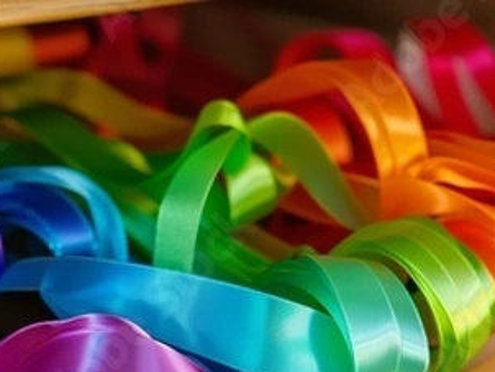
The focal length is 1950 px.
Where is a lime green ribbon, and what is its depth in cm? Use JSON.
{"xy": [435, 285], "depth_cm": 57.2}
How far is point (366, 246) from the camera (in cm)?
59.0
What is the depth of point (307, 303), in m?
0.565
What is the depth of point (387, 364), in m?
0.548
